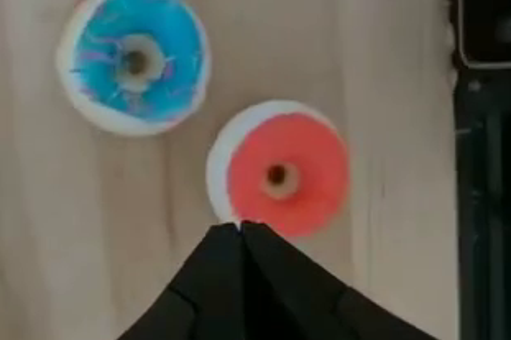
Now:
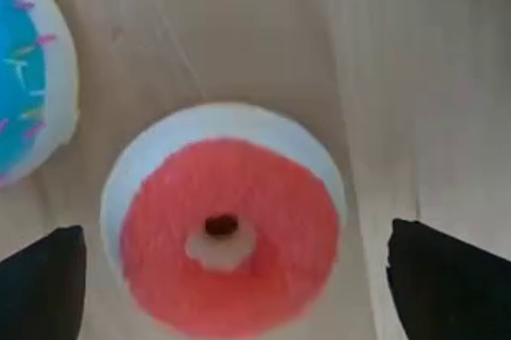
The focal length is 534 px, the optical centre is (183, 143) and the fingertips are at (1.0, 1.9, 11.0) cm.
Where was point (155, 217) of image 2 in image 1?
[249, 159]
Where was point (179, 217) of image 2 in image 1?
[262, 160]
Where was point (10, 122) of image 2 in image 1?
[183, 89]
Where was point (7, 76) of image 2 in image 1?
[187, 64]
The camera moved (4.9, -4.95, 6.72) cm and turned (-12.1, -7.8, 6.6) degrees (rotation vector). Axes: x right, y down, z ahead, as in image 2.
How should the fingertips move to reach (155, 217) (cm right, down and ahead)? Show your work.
Match in image 1: (249, 159)
Lens distortion: small
Corrected for the turn = (249, 159) rotated by (12.1, 7.8, -6.6) degrees = (321, 32)
Disparity in y = 32 - 217 = -185 px
Pixels from centre = 32 - 143 = -111 px
Depth = (focal length * move down - pixels from centre * move ahead) / disparity = (534 * (-4.95) - (-111) * 6.72) / (-185) = (-2643.3 - (-745.92)) / (-185) = -1897.38 / (-185) = 10.3 cm
Right of the camera = (x - centre x) * depth / focal length = (155 - 183) * 10.3 / 534 = -0.5 cm
Down from the camera = (y - centre y) * depth / focal length = (217 - 143) * 10.3 / 534 = 1.4 cm
From the fingertips = (right, down, depth) - fingertips = (-0.5, 1.4, 10.3) - (1.0, 1.9, 11.0) = (-1.5, -0.5, -0.7) cm
Is that point where the fingertips would close? yes
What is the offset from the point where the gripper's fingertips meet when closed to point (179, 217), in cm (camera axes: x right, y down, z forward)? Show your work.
Match in image 1: (262, 160)
Lens distortion: small
Corrected for the turn = (262, 160) rotated by (12.1, 7.8, -6.6) degrees = (335, 31)
Disparity in y = 31 - 217 = -186 px
Pixels from centre = 31 - 143 = -112 px
Depth = (focal length * move down - pixels from centre * move ahead) / disparity = (534 * (-4.95) - (-112) * 6.72) / (-186) = (-2643.3 - (-752.64)) / (-186) = -1890.66 / (-186) = 10.2 cm
Right of the camera = (x - centre x) * depth / focal length = (179 - 183) * 10.2 / 534 = -0.1 cm
Down from the camera = (y - centre y) * depth / focal length = (217 - 143) * 10.2 / 534 = 1.4 cm
From the fingertips = (right, down, depth) - fingertips = (-0.1, 1.4, 10.2) - (1.0, 1.9, 11.0) = (-1.1, -0.5, -0.8) cm
Is that point where the fingertips would close? yes
